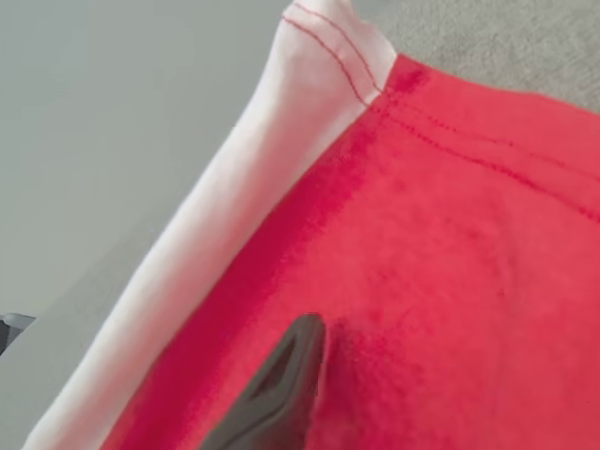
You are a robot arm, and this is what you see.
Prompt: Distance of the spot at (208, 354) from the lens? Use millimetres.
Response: The spot at (208, 354) sits about 141 mm away.

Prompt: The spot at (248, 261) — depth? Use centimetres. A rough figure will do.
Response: Roughly 14 cm from the viewpoint.

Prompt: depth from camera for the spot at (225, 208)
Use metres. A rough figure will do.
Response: I'd say 0.14 m.

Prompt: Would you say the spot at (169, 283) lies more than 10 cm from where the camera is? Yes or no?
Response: yes

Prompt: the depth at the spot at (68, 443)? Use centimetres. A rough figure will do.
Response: It's 15 cm away.

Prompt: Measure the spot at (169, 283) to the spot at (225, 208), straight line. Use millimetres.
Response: Just about 25 mm.

